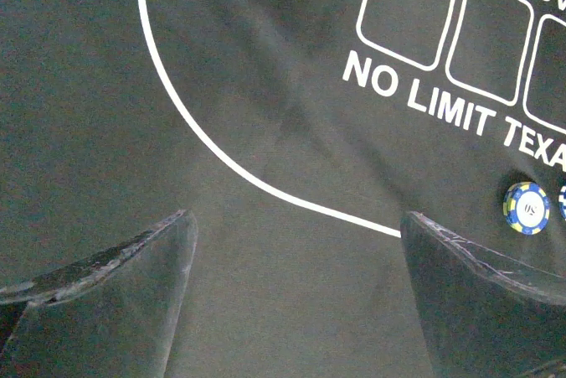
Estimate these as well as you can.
Question: Does reaching the yellow-and-blue striped poker chip at pixel (x=526, y=202) mean moving the hand left or right? Reply in plain English.
Answer: Right, judging by the image.

Question: Tell me whether the jaws would still fall short of the yellow-and-blue striped poker chip at pixel (x=526, y=202) once pushed 6cm along their axis. Write 1 for yes and 0 for no.
Answer: 1

